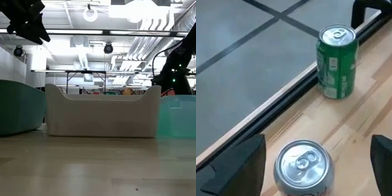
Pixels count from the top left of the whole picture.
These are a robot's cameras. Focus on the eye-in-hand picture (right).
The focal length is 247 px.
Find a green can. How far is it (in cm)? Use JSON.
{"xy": [336, 61], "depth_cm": 37.1}
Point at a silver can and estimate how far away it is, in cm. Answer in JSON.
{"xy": [301, 175], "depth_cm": 24.1}
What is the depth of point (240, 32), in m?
2.108
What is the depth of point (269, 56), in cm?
186.4
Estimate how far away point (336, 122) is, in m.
0.417
